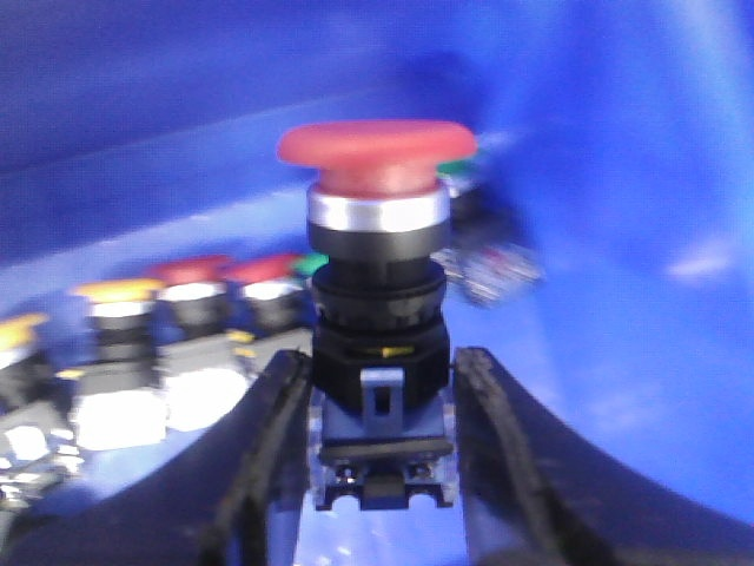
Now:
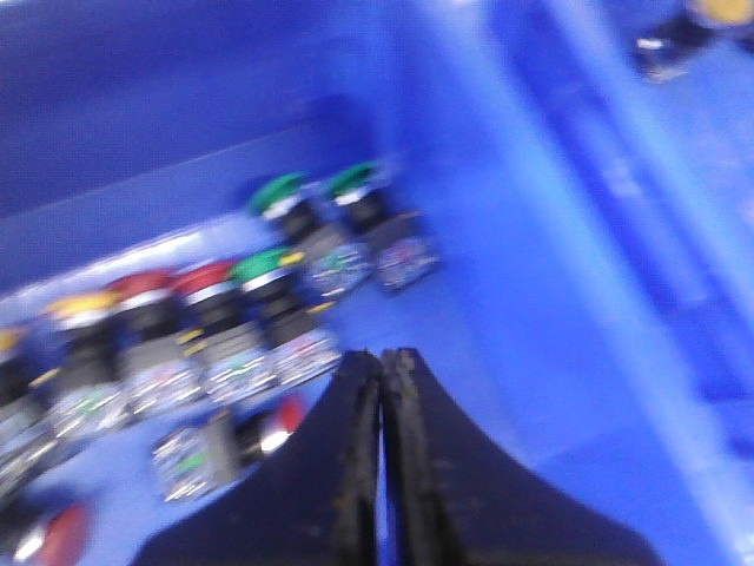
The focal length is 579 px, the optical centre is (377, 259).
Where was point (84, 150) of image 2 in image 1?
[126, 97]
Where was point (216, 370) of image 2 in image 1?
hidden
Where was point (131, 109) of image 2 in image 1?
[191, 55]
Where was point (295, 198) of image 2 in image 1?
hidden
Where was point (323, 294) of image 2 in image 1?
hidden
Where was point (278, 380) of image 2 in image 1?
hidden
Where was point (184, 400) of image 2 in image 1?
hidden
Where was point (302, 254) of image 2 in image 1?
hidden
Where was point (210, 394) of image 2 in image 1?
hidden
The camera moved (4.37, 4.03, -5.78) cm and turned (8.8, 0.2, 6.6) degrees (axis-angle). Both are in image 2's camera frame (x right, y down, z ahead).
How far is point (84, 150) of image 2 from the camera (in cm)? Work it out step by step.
In image 1: (126, 97)
Lens distortion: small
Corrected for the turn = (126, 97) rotated by (-8.8, -0.2, -6.6) degrees = (119, 218)
Shift in y = 218 − 150 = 68 px
Pixels from centre = 218 − 259 = -41 px
Depth = (focal length × move down − pixels from centre × move ahead) ÷ shift = (579 × 4.03 − (-41) × (-5.78)) ÷ 68 = (2333.37 − 236.98) ÷ 68 = 2096.39 ÷ 68 = 30.8 cm
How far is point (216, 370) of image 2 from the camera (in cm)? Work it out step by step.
In image 1: hidden, so can't triangulate
Depth ≈ 29.5 cm
